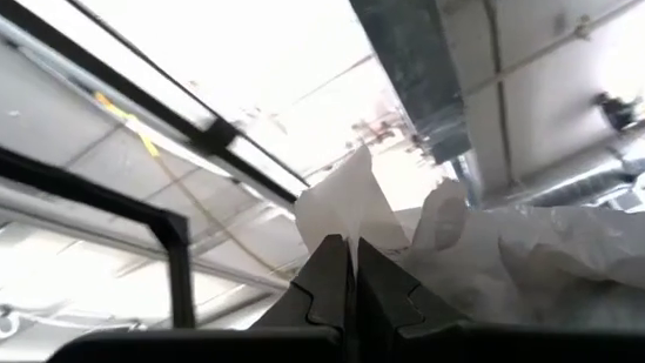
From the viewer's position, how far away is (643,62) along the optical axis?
3.235 meters

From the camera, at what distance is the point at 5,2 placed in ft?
2.620

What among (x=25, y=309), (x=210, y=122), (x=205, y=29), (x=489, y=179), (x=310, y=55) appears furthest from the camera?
(x=489, y=179)

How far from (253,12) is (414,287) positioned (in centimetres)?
210.5

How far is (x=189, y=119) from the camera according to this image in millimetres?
1293

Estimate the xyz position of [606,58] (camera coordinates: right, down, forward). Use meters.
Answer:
(2.257, -0.980, 3.083)

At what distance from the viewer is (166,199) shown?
292.0cm

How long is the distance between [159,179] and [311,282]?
2.924 metres

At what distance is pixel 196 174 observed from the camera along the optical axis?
111.32 inches

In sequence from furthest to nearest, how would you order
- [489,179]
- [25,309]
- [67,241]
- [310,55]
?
1. [489,179]
2. [25,309]
3. [67,241]
4. [310,55]

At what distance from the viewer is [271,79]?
7.646 feet

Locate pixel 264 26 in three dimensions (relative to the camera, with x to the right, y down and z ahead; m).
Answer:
(-0.309, -0.825, 2.028)

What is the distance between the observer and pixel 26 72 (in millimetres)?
1843

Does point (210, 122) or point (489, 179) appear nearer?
point (210, 122)

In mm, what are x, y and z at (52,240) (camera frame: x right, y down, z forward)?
(-1965, 427, 2668)

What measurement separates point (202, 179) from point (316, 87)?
3.721 ft

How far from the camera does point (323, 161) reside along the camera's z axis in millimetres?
3160

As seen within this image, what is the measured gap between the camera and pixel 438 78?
2.499m

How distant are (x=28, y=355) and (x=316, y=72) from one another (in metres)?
3.990

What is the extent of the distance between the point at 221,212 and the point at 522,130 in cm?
284.1

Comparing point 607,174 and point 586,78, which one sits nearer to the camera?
point 586,78

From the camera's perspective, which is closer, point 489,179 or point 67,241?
point 67,241

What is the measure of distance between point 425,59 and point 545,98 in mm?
1598
